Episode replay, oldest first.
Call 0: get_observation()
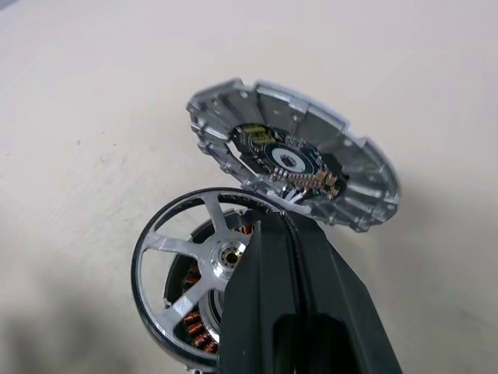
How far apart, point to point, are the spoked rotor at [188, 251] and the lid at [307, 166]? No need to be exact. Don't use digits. Six centimetres.
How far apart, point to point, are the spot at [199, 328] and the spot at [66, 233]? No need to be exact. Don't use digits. Seventeen centimetres.
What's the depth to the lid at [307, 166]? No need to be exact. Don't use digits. Twelve centimetres.
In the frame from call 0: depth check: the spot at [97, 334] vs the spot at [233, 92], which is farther The spot at [97, 334].
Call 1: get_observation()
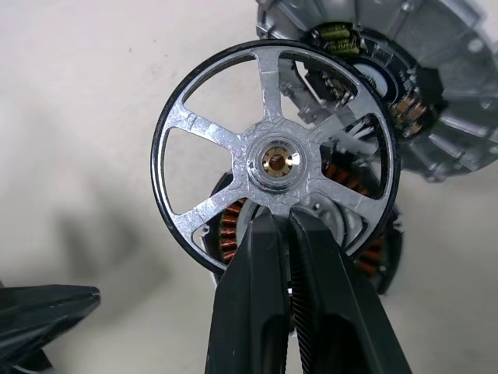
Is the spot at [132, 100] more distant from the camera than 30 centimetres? No.
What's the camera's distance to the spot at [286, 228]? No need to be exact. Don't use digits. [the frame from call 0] Eight centimetres.
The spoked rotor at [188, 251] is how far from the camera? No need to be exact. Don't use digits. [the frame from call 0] Ten centimetres.
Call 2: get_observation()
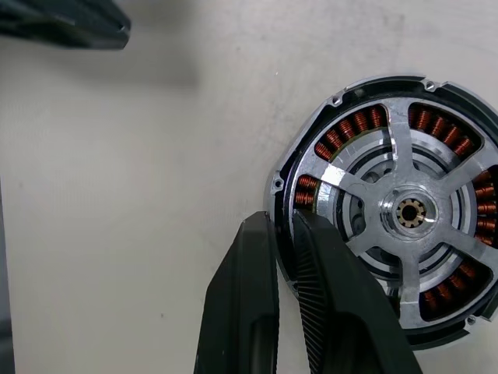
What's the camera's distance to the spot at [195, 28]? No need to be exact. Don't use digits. Thirteen centimetres.
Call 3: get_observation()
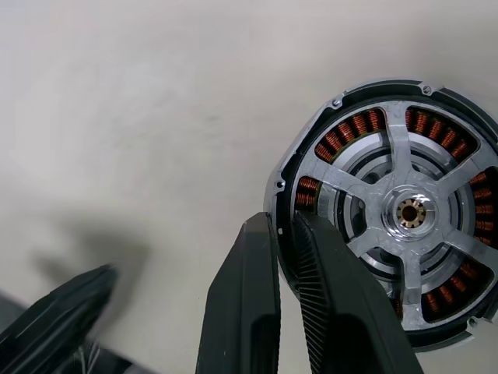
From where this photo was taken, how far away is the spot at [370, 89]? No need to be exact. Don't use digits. Ten centimetres.
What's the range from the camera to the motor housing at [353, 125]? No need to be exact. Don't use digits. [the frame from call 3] Ten centimetres.
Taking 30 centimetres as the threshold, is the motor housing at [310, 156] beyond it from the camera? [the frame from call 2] No.
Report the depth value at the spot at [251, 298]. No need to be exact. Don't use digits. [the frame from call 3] Six centimetres.
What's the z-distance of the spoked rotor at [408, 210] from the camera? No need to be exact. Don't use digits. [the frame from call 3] Nine centimetres.
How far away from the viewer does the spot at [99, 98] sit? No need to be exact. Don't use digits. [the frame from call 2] Twelve centimetres.
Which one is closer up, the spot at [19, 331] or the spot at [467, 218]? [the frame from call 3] The spot at [467, 218].
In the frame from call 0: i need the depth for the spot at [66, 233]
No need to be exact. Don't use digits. Twenty-one centimetres.
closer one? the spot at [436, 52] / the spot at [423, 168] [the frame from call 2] The spot at [423, 168].
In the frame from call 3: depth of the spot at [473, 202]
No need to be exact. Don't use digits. Nine centimetres.
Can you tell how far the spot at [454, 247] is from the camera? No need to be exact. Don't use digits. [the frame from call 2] Ten centimetres.
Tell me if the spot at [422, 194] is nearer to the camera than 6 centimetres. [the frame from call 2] No.
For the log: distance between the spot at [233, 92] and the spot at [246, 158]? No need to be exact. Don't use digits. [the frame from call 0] Four centimetres.
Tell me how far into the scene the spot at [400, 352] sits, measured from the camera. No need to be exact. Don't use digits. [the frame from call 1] Five centimetres.
